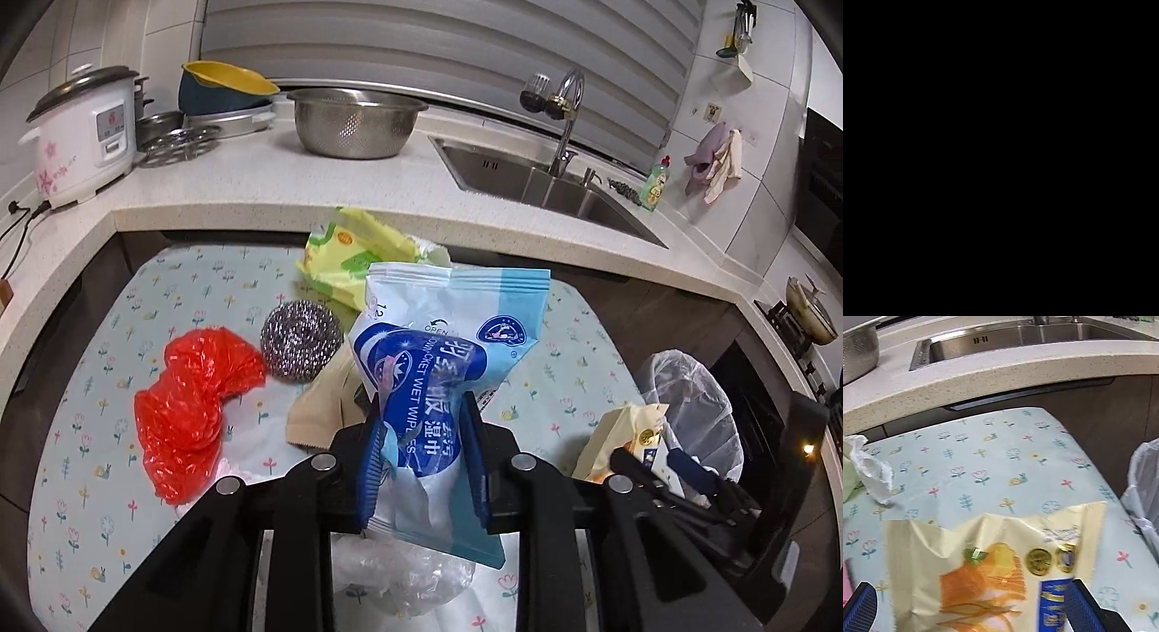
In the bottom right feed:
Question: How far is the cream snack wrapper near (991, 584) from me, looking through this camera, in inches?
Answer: It's about 5.5in away.

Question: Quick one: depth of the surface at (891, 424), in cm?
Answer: Approximately 41.3cm.

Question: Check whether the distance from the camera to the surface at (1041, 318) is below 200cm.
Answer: yes

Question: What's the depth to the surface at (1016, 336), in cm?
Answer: Around 81.0cm.

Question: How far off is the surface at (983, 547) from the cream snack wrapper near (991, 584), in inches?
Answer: Estimated: 0.8in.

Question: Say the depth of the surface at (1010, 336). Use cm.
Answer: It's about 80.9cm away.

